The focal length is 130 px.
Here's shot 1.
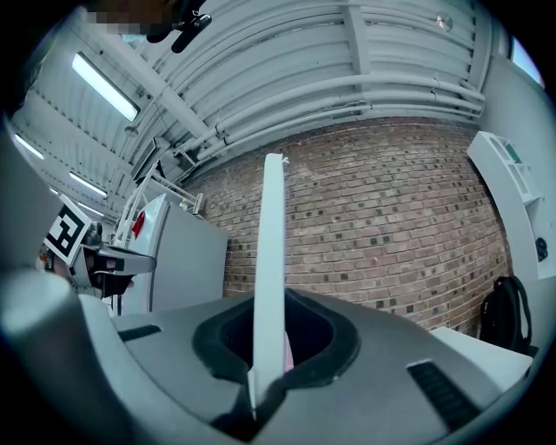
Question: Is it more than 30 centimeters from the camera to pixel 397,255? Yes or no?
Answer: yes

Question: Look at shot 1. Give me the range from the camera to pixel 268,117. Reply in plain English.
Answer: Close to 106.9 centimeters.

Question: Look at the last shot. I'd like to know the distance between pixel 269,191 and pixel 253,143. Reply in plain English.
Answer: That's roughly 164.9 centimeters.

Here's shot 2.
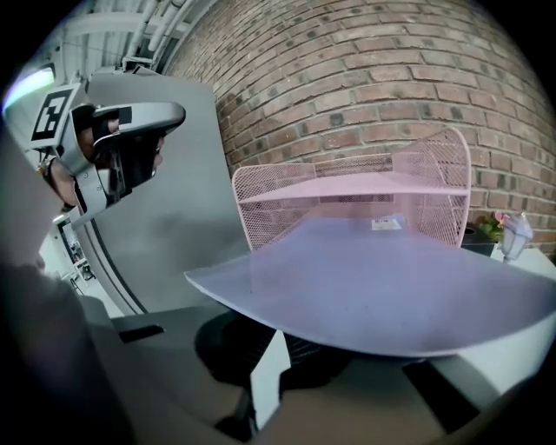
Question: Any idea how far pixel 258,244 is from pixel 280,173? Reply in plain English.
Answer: Roughly 13.9 centimeters in a straight line.

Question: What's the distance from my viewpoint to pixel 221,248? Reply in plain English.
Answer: Approximately 50.1 centimeters.

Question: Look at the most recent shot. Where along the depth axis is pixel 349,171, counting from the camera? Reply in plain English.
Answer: Estimated at 34.3 centimeters.

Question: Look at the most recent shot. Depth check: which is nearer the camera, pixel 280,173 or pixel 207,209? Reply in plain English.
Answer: pixel 280,173

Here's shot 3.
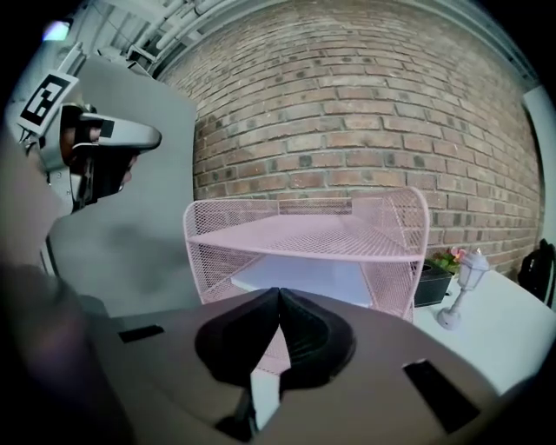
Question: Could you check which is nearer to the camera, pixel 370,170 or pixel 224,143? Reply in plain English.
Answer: Pixel 370,170, I think.

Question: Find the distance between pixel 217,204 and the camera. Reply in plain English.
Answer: That's 18.9 centimeters.

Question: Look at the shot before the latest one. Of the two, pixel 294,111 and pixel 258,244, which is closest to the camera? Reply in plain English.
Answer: I'd say pixel 258,244.

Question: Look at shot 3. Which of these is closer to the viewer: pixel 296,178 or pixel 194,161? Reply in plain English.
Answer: Pretty sure it's pixel 296,178.

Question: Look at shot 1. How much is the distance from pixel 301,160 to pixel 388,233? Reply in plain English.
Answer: Roughly 87.6 centimeters.

